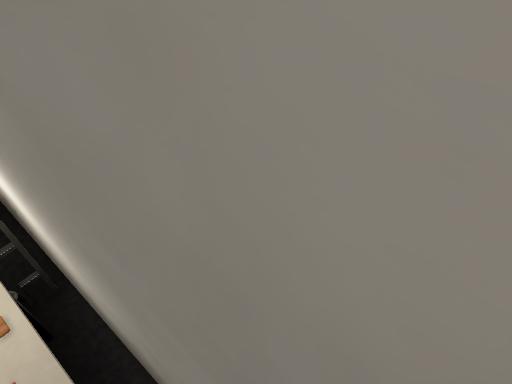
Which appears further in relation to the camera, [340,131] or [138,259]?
[138,259]

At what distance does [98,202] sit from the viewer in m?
0.405

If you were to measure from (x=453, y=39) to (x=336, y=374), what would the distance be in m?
0.186

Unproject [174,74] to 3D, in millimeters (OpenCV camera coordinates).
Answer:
(-29, -42, 152)

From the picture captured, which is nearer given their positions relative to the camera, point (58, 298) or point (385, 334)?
point (385, 334)

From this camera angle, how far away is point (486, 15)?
0.223ft

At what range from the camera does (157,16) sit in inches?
5.41

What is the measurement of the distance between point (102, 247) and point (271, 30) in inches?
21.11

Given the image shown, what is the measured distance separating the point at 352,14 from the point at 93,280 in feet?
3.781

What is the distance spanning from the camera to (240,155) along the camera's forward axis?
0.502 feet

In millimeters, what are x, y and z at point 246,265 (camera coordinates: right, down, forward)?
(-5, 37, 216)

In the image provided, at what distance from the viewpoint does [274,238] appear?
17.4 centimetres

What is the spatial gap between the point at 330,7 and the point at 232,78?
0.046 m

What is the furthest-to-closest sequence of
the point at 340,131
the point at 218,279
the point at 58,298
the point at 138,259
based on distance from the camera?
the point at 58,298 > the point at 138,259 > the point at 218,279 > the point at 340,131

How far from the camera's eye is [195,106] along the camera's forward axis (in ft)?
0.509

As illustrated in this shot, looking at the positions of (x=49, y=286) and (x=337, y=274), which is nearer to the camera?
(x=337, y=274)

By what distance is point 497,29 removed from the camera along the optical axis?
68mm

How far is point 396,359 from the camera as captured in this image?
0.160 meters

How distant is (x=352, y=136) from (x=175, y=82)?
7.7 centimetres

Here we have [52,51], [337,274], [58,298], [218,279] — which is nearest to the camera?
[337,274]

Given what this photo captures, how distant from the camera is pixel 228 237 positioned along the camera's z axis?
0.692 feet

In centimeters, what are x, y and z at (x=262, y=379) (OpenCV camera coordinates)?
(0.5, 15.5, 35.1)

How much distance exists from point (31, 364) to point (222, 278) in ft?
6.000
